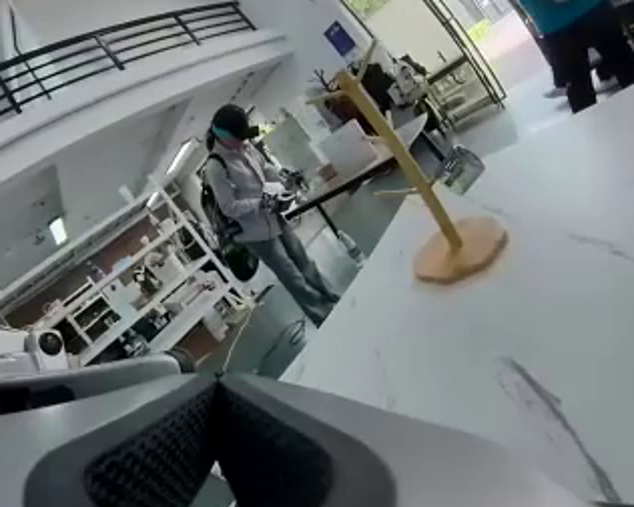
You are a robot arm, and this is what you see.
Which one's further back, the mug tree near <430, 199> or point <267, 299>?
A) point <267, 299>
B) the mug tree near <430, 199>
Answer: A
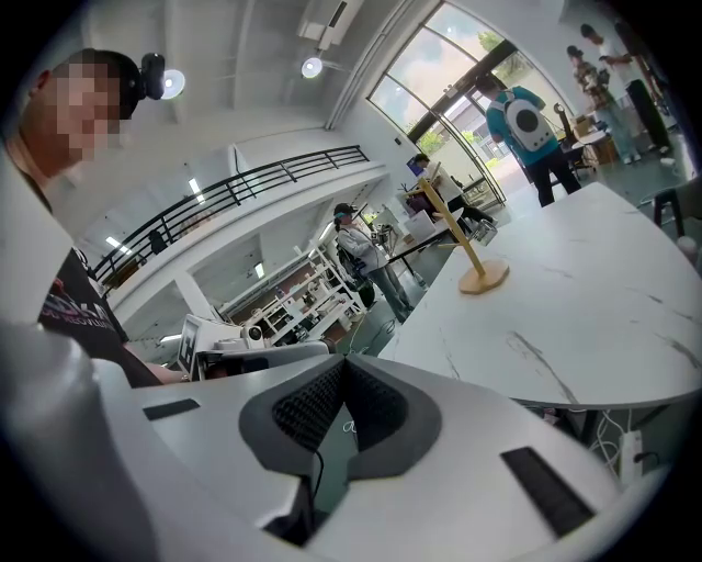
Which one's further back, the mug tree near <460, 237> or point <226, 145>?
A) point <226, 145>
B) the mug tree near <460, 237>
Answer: A
